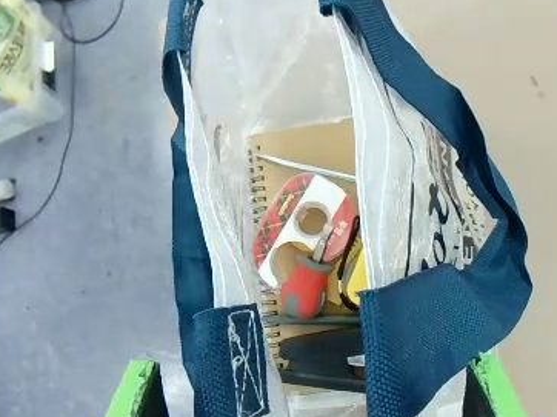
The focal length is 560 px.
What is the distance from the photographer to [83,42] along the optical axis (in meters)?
1.749

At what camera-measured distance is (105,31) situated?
1730mm

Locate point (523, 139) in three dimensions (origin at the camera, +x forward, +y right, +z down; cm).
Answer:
(42.9, 20.2, -5.7)

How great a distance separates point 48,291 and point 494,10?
1564mm

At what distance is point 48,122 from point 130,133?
32.9 cm

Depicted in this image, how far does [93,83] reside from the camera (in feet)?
5.603

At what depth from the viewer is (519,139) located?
42.9 centimetres

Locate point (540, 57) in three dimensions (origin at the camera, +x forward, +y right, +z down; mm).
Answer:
(436, 227, -132)

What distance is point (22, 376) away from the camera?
1.628 m

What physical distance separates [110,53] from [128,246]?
24.94 inches

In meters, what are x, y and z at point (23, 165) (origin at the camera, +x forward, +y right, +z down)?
(1.739, -0.855, -0.141)

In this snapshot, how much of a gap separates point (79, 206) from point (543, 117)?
58.49 inches

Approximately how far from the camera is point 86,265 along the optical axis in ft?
5.300

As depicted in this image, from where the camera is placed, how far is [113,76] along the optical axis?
1691 mm

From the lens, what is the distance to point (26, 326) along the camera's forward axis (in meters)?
1.648

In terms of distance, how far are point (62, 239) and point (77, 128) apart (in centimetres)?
35.3

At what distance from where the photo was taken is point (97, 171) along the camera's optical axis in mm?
1652
